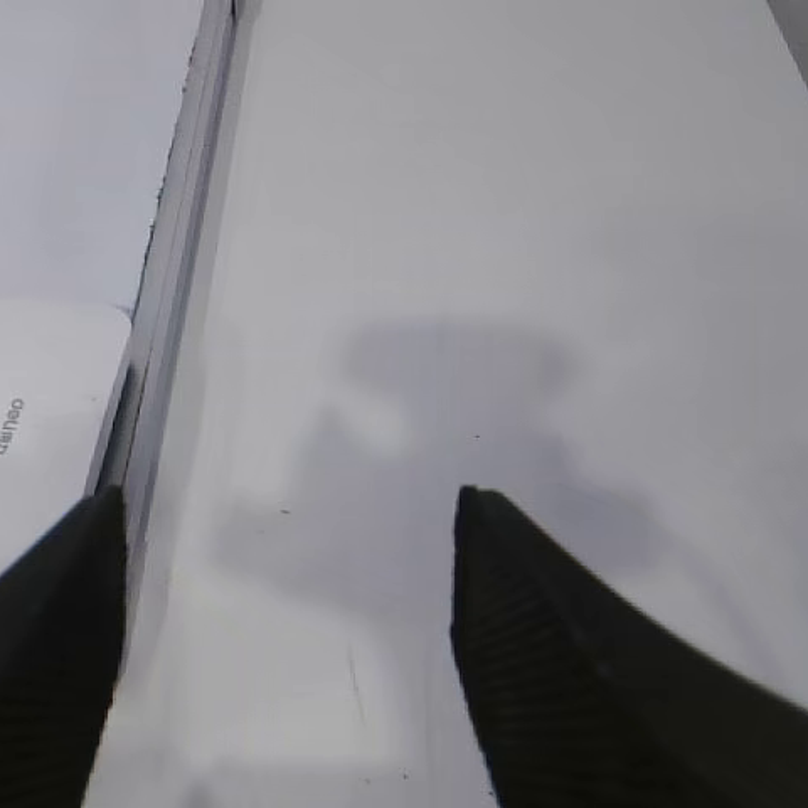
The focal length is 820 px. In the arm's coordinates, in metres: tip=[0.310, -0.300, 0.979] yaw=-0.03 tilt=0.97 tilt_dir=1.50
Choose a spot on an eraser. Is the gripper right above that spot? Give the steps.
Eraser: pixel (2, 457)
Spot straight below the gripper: (241, 735)
Gap right in the picture ≈ -0.087 m
Gap up in the picture ≈ 0.085 m
Picture right, in the arm's axes = (cos(yaw), sin(yaw)) = (cos(-0.03), sin(-0.03)) = (1.000, -0.030)
Picture up, in the arm's axes = (-sin(yaw), cos(yaw)) = (0.030, 1.000)
Move = gap right * picture right + gap up * picture up = -0.087 * (1.000, -0.030) + 0.085 * (0.030, 1.000) = (-0.084, 0.088) m
New position = tip + move = (0.310, -0.300) + (-0.084, 0.088) = (0.226, -0.212) m
Length of the move = sqrt((-0.084)^2 + 0.088^2) = 0.122 m
Lined up (within 0.02 m)? 0.122 >= 0.02, so no
